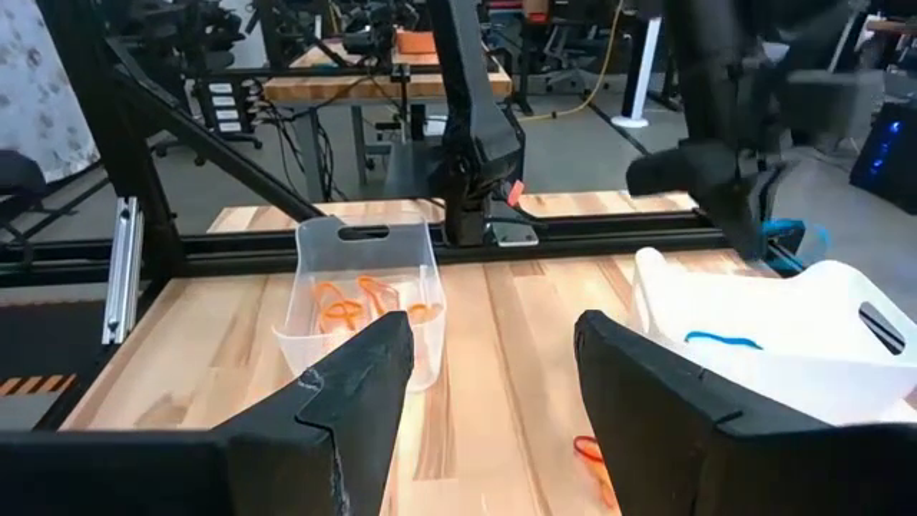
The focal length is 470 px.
Operator: how much to nudge the hand left or right for the white basket at [374, 245]
Options: left: 11 cm | right: 11 cm
Robot: left: 11 cm
Operator: After a 61 cm push forward along its pointing axis, is the end effector still shy of the white basket at [374, 245]?
Options: Yes | No
Robot: No
